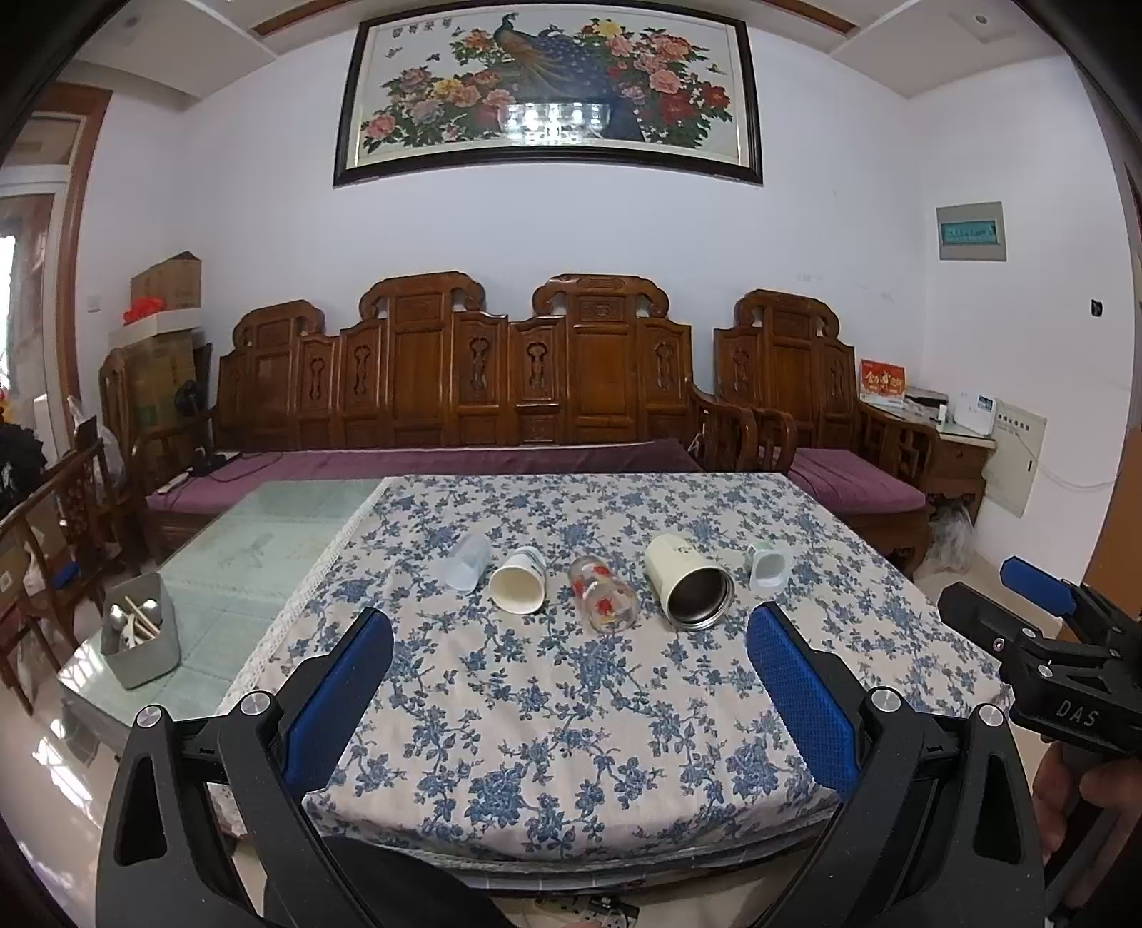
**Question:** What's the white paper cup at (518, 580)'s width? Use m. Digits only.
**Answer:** 0.074

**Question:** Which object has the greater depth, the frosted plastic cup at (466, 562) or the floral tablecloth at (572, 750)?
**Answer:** frosted plastic cup

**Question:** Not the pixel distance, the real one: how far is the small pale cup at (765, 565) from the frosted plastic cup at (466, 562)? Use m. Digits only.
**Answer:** 0.426

